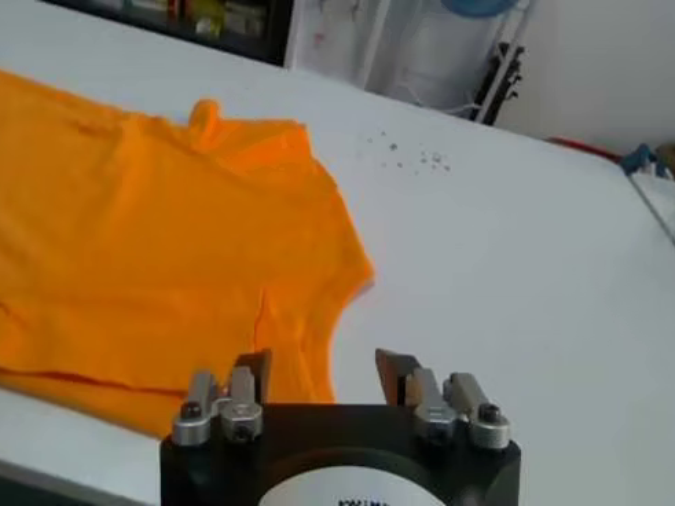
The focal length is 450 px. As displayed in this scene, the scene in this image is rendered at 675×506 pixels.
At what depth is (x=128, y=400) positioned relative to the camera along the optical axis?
25.3 centimetres

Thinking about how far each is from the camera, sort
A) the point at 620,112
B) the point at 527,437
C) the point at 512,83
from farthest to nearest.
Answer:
1. the point at 620,112
2. the point at 512,83
3. the point at 527,437

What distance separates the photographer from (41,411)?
0.237m

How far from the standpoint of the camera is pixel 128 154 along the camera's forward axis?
419 millimetres

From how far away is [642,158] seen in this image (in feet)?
6.079

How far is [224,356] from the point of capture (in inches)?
11.41

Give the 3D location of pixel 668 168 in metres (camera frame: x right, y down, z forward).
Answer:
(1.317, -0.338, 1.891)

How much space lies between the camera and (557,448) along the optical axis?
0.303 m

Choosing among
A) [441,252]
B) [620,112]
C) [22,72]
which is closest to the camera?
[441,252]

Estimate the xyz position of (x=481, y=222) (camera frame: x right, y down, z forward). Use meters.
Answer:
(0.150, -0.033, 0.486)

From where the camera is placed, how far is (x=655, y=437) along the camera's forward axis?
331 millimetres

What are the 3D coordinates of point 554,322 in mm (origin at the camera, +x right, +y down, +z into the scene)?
(184, 59, 396)

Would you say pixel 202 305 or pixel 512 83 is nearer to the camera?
pixel 202 305

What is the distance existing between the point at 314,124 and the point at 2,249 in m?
0.367

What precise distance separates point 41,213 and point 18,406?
0.163m

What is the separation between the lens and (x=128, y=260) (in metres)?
0.324

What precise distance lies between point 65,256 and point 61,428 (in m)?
0.131

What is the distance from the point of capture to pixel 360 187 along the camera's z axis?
47.7 cm

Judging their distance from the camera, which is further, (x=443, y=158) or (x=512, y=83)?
(x=512, y=83)

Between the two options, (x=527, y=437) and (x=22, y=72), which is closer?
(x=527, y=437)

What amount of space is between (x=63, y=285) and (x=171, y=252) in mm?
78

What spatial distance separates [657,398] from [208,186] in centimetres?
40.8

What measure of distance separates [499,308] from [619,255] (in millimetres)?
204
